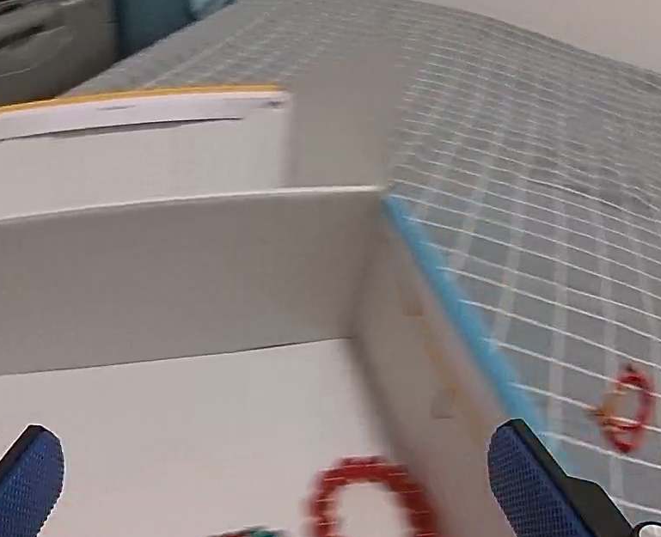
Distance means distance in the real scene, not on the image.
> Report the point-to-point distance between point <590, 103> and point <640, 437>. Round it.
The straight-line distance between point <590, 103> and point <640, 437> is 76 cm.
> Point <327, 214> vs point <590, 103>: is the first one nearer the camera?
yes
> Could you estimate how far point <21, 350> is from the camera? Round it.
Point <21, 350> lies at roughly 29 cm from the camera.
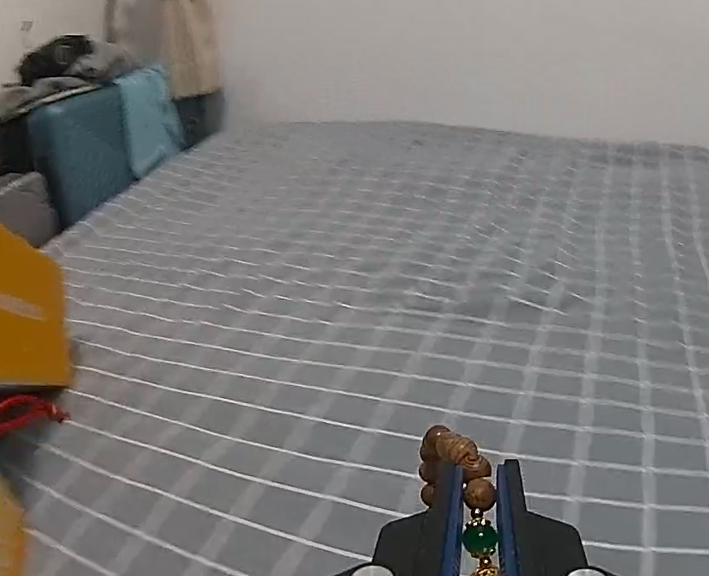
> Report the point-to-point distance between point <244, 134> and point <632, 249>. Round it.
The straight-line distance between point <244, 134> and point <632, 249> is 88 cm.
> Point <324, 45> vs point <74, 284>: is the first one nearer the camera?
no
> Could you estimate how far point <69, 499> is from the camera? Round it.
Point <69, 499> lies at roughly 33 cm from the camera.
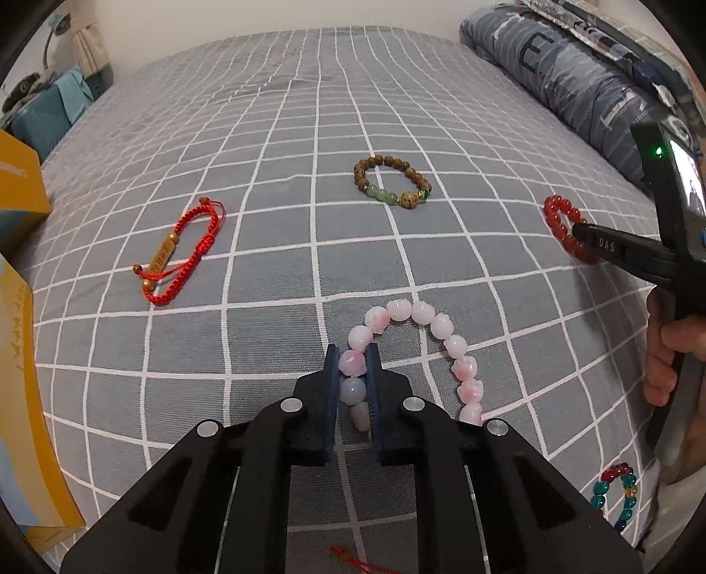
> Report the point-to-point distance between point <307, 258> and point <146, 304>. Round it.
The straight-line distance between point <307, 258> and point <146, 304> is 10 cm.
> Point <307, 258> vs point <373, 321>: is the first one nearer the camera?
no
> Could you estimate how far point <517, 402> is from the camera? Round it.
Point <517, 402> lies at roughly 11 cm from the camera.
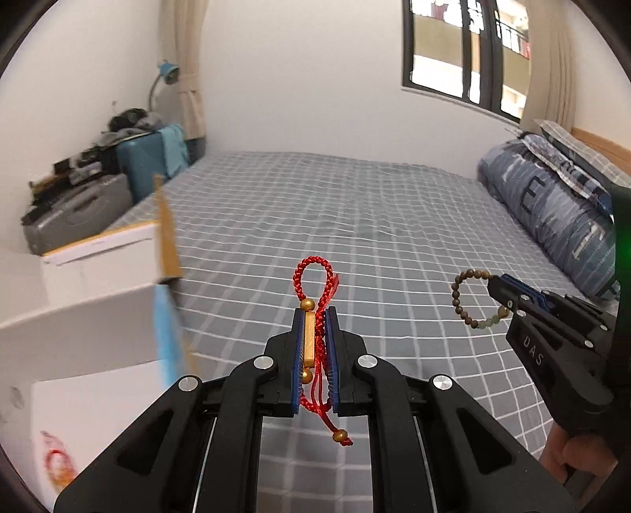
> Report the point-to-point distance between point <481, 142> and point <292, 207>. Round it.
The straight-line distance between point <481, 142> and point <292, 207> is 100 cm.
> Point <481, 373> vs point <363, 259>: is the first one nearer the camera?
yes
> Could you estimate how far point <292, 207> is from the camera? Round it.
Point <292, 207> lies at roughly 71 cm from the camera.
